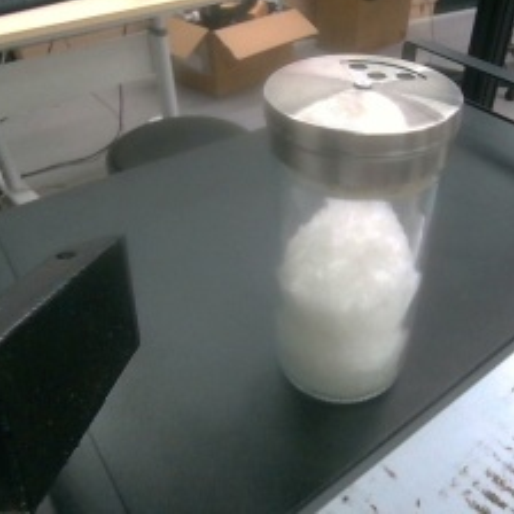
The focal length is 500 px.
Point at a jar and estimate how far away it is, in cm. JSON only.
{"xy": [361, 223], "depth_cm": 12.0}
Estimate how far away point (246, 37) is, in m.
2.14
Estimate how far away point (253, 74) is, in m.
2.37
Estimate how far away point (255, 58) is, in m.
2.33
